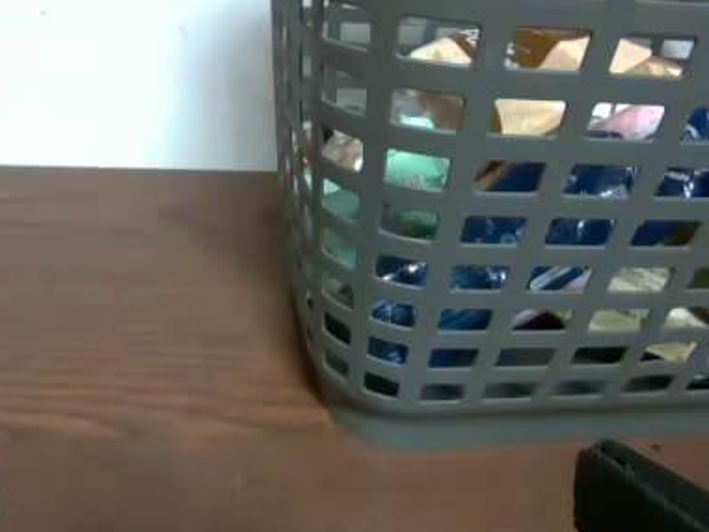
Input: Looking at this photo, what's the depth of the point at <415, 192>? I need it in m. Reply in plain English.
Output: Roughly 0.228 m from the viewpoint.
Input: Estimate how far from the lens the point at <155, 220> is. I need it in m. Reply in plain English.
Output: The point at <155, 220> sits about 0.509 m away.
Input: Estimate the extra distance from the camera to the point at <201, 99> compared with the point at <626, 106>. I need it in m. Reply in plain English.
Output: That's about 0.334 m.
